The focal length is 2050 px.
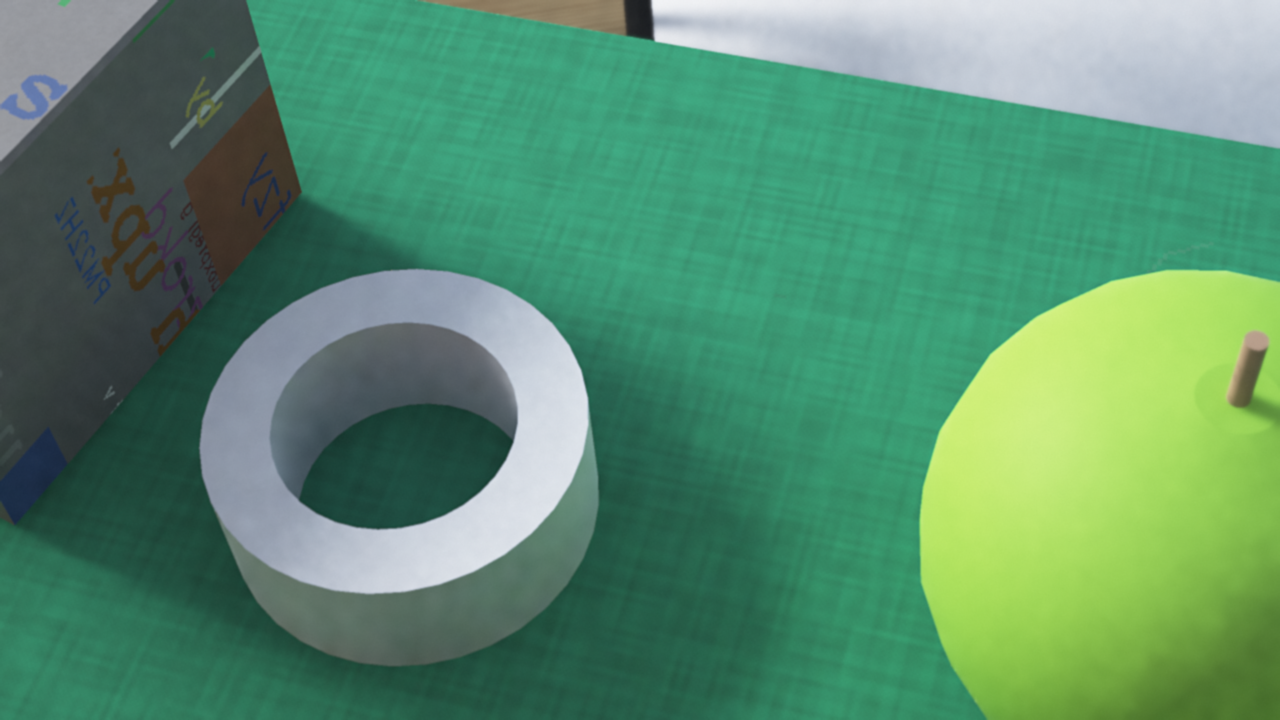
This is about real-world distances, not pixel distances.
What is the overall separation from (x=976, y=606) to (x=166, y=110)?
126 millimetres

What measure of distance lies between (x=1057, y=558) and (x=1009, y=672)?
1.6cm

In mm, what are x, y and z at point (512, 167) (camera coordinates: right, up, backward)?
(-19, 29, -312)

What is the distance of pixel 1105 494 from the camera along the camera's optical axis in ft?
0.691

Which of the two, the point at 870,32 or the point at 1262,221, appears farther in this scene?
the point at 870,32

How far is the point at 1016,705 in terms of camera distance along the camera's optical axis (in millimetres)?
223

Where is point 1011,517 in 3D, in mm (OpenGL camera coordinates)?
(39, -17, -217)

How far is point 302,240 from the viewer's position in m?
0.306

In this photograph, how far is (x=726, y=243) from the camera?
0.301 meters

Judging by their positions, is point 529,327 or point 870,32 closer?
point 529,327

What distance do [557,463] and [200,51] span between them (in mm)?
74

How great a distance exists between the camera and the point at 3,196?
249mm

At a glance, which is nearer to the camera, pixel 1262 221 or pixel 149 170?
pixel 149 170

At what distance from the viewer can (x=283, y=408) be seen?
0.268 metres

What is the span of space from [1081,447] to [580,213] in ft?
0.367

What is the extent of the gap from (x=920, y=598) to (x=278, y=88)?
0.133 m

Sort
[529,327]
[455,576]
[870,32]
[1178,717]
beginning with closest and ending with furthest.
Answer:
[1178,717] < [455,576] < [529,327] < [870,32]

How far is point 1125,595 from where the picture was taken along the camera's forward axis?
0.683 ft

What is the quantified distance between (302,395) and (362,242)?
0.131ft

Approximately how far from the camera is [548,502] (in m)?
0.254

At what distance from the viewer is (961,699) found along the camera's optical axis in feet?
0.842

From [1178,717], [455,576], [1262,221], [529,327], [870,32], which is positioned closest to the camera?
[1178,717]

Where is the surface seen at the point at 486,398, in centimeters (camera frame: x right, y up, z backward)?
(-2.1, -0.5, -28.0)
